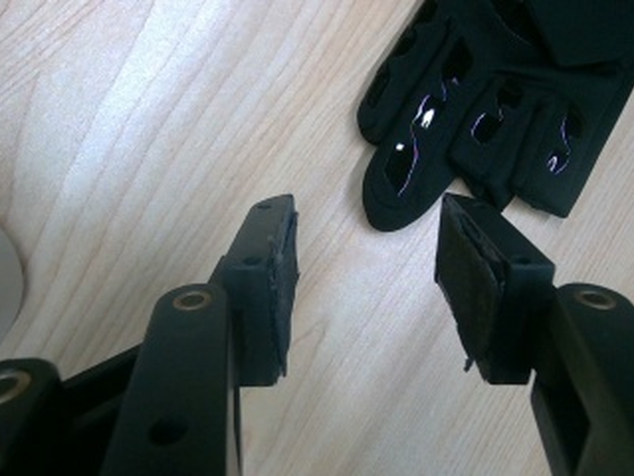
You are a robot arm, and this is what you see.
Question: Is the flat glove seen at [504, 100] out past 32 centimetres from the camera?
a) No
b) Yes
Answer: a

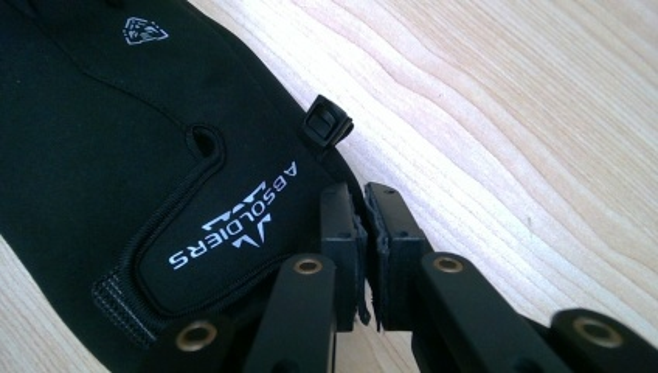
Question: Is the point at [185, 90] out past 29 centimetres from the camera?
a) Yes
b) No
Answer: b

